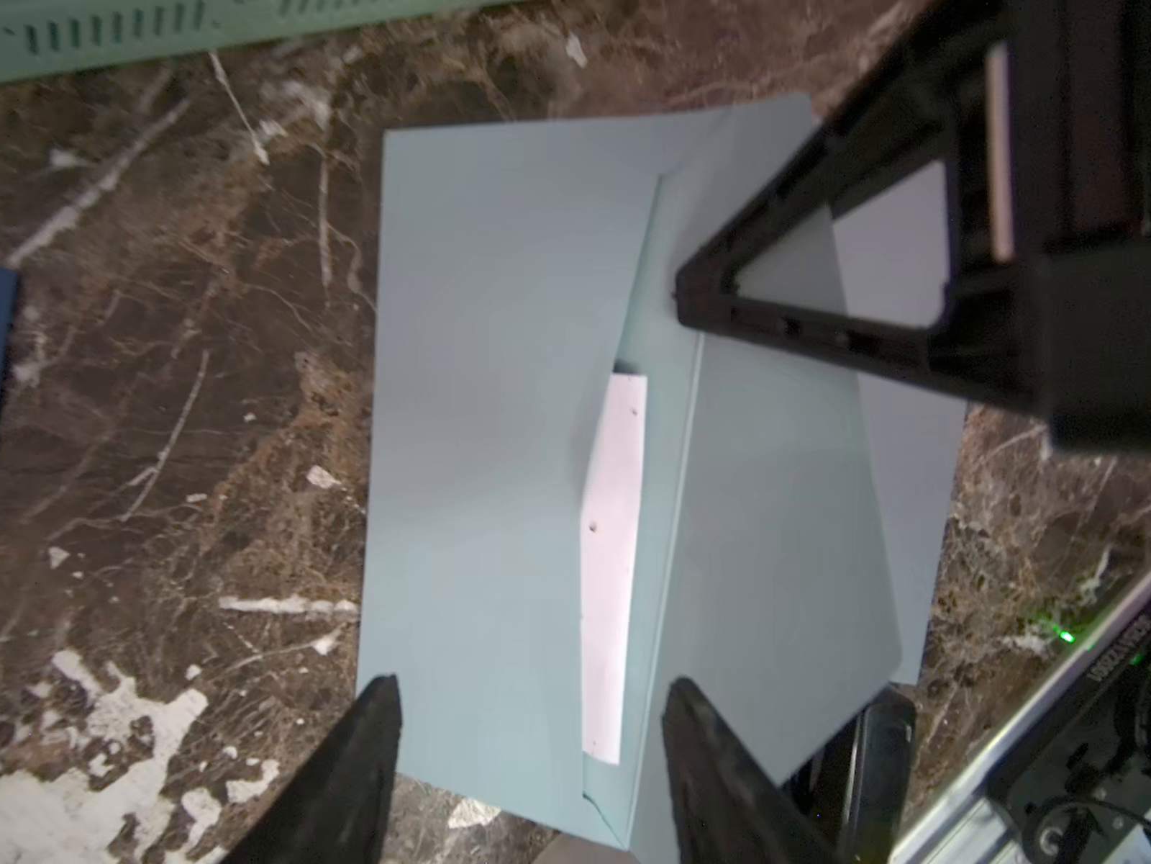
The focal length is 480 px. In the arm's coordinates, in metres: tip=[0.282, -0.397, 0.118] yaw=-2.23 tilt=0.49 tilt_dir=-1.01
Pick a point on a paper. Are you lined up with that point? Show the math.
Paper: pixel (616, 460)
Where the gripper would land: (493, 586)
Error right in the picture ≈ 0.034 m
Error up in the picture ≈ 0.043 m
Picture right, in the arm's axes = (cos(yaw), sin(yaw)) = (cos(-2.23), sin(-2.23)) = (-0.612, -0.790)
Picture up, in the arm's axes = (-sin(yaw), cos(yaw)) = (0.790, -0.612)
Move = error right × picture right + error up × picture up = 0.034 × (-0.612, -0.790) + 0.043 × (0.790, -0.612) = (0.013, -0.053) m
Target = tip + move = (0.282, -0.397) + (0.013, -0.053) = (0.295, -0.450) m
Length of the move = √(0.013² + (-0.053)²) = 0.055 m
Lined up (within 0.02 m)? 0.055 ≥ 0.02, so no
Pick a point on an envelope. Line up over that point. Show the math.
Envelope: pixel (544, 226)
Where the gripper would land: (493, 586)
Error right in the picture ≈ 0.015 m
Error up in the picture ≈ 0.111 m
Picture right, in the arm's axes = (cos(yaw), sin(yaw)) = (cos(-2.23), sin(-2.23)) = (-0.612, -0.790)
Picture up, in the arm's axes = (-sin(yaw), cos(yaw)) = (0.790, -0.612)
Move = error right × picture right + error up × picture up = 0.015 × (-0.612, -0.790) + 0.111 × (0.790, -0.612) = (0.079, -0.080) m
Target = tip + move = (0.282, -0.397) + (0.079, -0.080) = (0.361, -0.477) m
Length of the move = √(0.079² + (-0.080)²) = 0.112 m
Lined up already (within 0.02 m)? 0.112 ≥ 0.02, so no
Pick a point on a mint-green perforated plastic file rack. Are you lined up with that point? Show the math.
Mint-green perforated plastic file rack: pixel (36, 46)
Where the gripper would land: (493, 586)
Error right in the picture ≈ -0.144 m
Error up in the picture ≈ 0.167 m
Picture right, in the arm's axes = (cos(yaw), sin(yaw)) = (cos(-2.23), sin(-2.23)) = (-0.612, -0.790)
Picture up, in the arm's axes = (-sin(yaw), cos(yaw)) = (0.790, -0.612)
Move = error right × picture right + error up × picture up = -0.144 × (-0.612, -0.790) + 0.167 × (0.790, -0.612) = (0.220, 0.012) m
Target = tip + move = (0.282, -0.397) + (0.220, 0.012) = (0.502, -0.385) m
Length of the move = √(0.220² + 0.012²) = 0.220 m
Lined up (within 0.02 m)? 0.220 ≥ 0.02, so no
